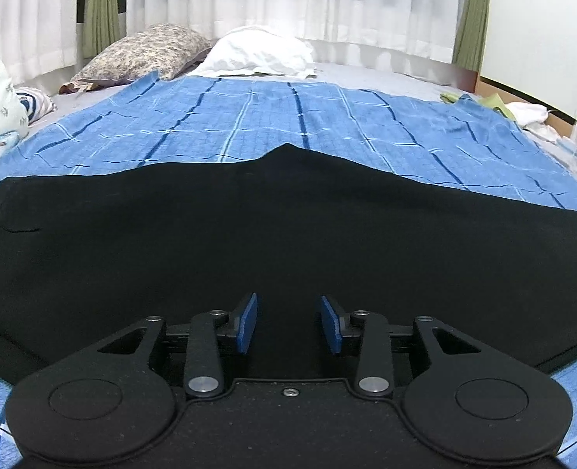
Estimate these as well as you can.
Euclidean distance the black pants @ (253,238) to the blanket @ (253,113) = 35 cm
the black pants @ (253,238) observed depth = 20 cm
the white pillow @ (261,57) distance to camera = 89 cm
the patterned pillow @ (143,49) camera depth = 83 cm
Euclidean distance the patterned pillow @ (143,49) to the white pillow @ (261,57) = 46 cm
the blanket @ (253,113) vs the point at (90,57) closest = the blanket @ (253,113)
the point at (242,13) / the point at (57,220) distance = 155 cm
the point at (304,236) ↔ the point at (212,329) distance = 13 cm
